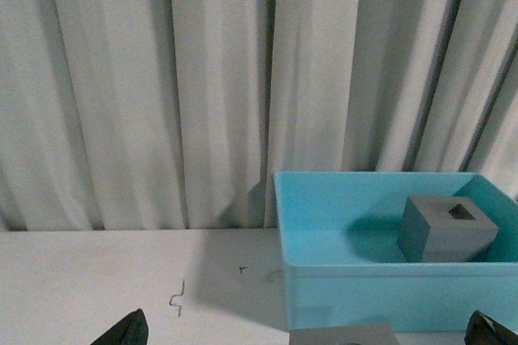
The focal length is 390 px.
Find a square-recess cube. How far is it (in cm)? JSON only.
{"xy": [445, 229], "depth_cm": 48.2}
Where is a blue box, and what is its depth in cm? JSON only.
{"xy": [441, 295], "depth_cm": 41.0}
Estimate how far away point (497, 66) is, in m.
0.524
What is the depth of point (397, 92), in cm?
53.6
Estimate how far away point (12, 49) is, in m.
0.462
